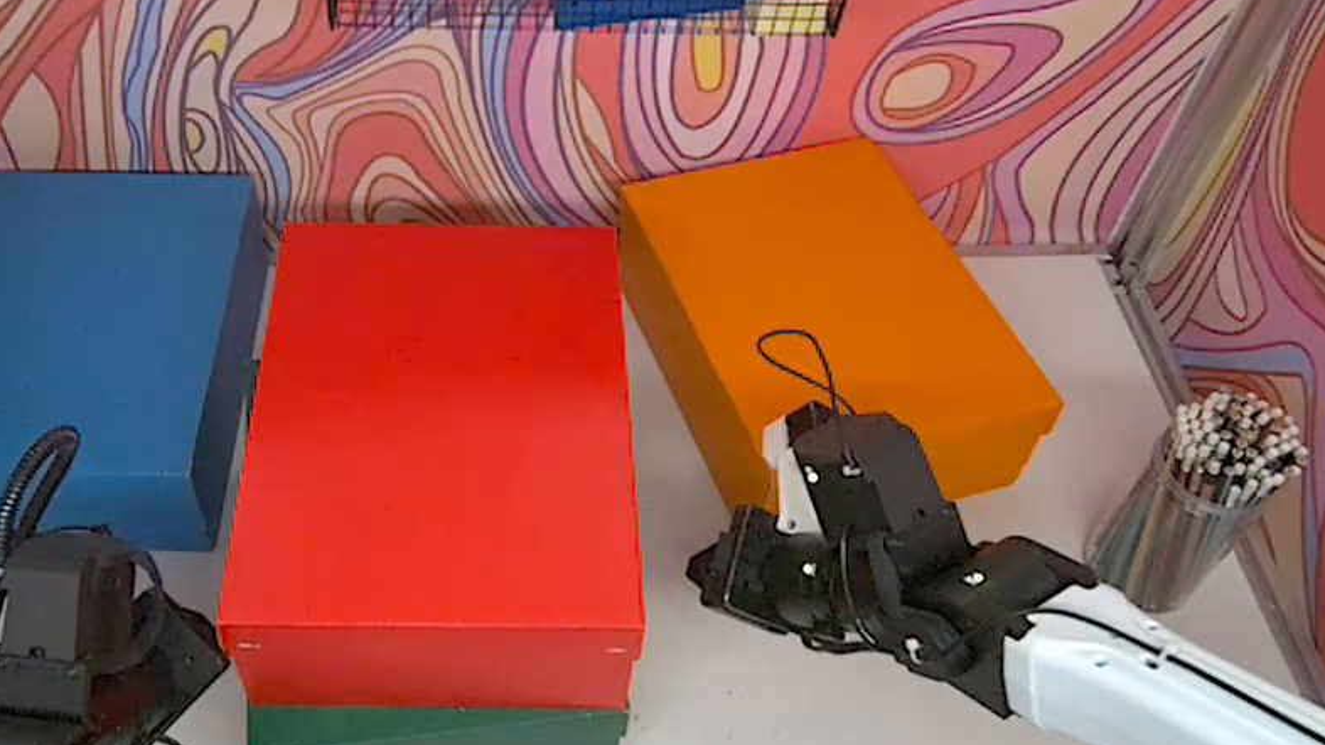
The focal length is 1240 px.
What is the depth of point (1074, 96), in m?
1.139
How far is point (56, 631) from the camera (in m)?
0.601
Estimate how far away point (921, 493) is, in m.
0.660
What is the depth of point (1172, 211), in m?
1.204
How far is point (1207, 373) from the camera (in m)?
1.172
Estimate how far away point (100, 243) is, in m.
1.208
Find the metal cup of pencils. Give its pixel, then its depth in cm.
(1226, 452), 85.5 cm
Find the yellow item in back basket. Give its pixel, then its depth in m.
(774, 16), 0.859 m
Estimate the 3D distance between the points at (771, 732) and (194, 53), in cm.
74.7
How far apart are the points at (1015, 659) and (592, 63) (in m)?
0.690
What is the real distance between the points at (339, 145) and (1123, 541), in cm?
75.4
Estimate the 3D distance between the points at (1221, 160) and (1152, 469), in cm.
38.4
